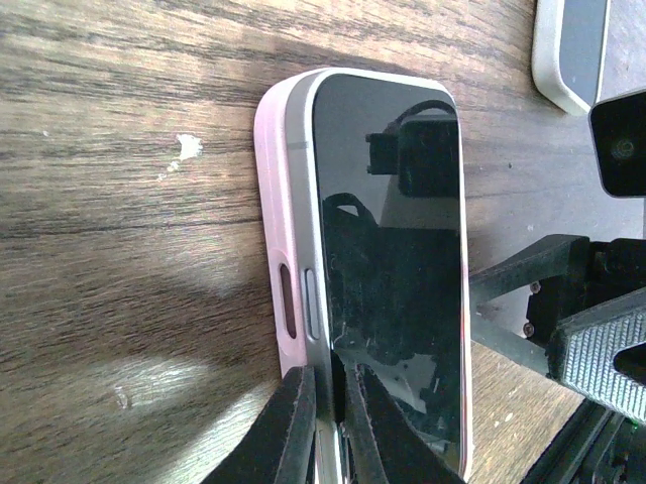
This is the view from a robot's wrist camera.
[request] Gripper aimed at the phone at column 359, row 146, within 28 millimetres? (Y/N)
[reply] N
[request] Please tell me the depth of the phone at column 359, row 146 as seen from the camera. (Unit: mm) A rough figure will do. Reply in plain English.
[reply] Somewhere near 92 millimetres.
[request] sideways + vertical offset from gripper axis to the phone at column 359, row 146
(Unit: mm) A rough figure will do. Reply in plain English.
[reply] Move 7 millimetres right and 54 millimetres up.
